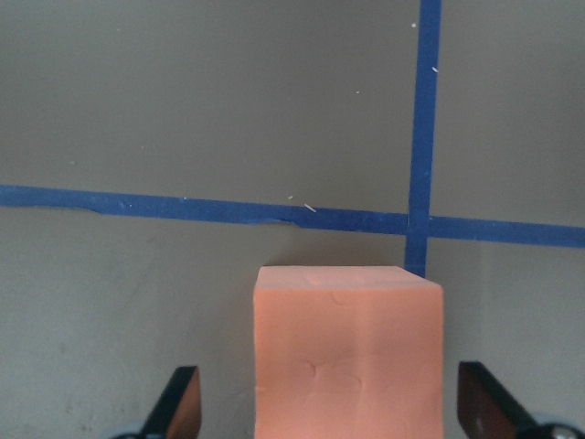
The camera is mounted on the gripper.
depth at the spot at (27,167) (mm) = 189
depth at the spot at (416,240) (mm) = 194
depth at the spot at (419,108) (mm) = 194
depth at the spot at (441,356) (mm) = 134
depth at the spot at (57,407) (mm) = 190
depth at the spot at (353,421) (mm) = 133
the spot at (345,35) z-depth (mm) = 193
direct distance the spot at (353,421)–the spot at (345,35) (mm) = 159
